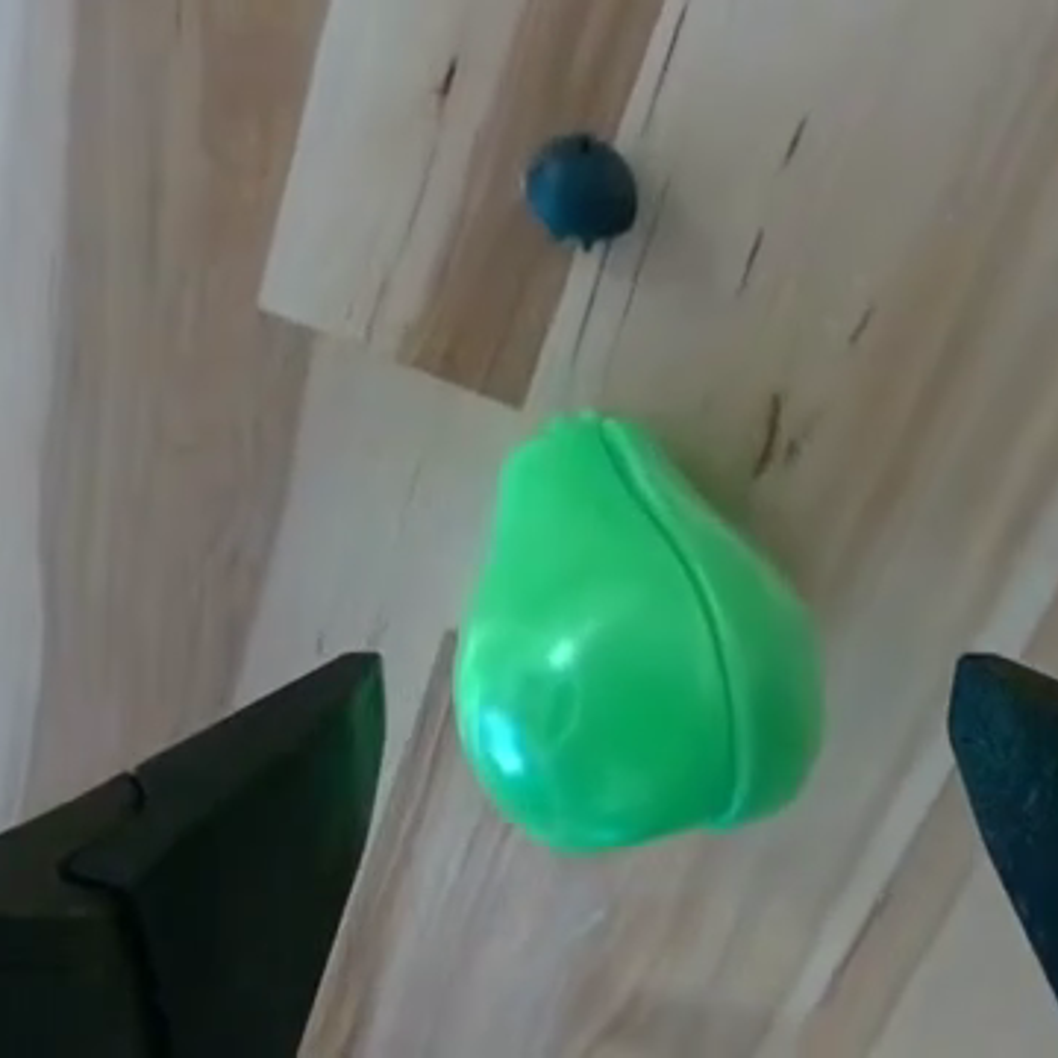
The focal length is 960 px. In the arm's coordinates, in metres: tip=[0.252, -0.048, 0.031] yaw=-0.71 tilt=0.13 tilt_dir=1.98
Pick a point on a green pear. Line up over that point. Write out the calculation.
Green pear: pixel (633, 648)
Spot straight below the gripper: (693, 685)
Offset right in the image ≈ -0.007 m
Offset up in the image ≈ 0.003 m
Image right, in the arm's axes = (cos(yaw), sin(yaw)) = (cos(-0.71), sin(-0.71)) = (0.758, -0.652)
Image up, in the arm's axes = (-sin(yaw), cos(yaw)) = (0.652, 0.758)
Move = offset right × image right + offset up × image up = -0.007 × (0.758, -0.652) + 0.003 × (0.652, 0.758) = (-0.003, 0.007) m
Target = tip + move = (0.252, -0.048) + (-0.003, 0.007) = (0.249, -0.041) m
Length of the move = √((-0.003)² + 0.007²) = 0.008 m
Lined up already (within 0.02 m)? 0.008 < 0.02, so yes
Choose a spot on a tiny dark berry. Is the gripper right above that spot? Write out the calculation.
Tiny dark berry: pixel (580, 192)
Spot straight below the gripper: (693, 685)
Offset right in the image ≈ -0.017 m
Offset up in the image ≈ 0.057 m
Image right, in the arm's axes = (cos(yaw), sin(yaw)) = (cos(-0.71), sin(-0.71)) = (0.758, -0.652)
Image up, in the arm's axes = (-sin(yaw), cos(yaw)) = (0.652, 0.758)
Move = offset right × image right + offset up × image up = -0.017 × (0.758, -0.652) + 0.057 × (0.652, 0.758) = (0.024, 0.054) m
Target = tip + move = (0.252, -0.048) + (0.024, 0.054) = (0.276, 0.006) m
Length of the move = √(0.024² + 0.054²) = 0.059 m
Lined up (within 0.02 m)? 0.059 ≥ 0.02, so no
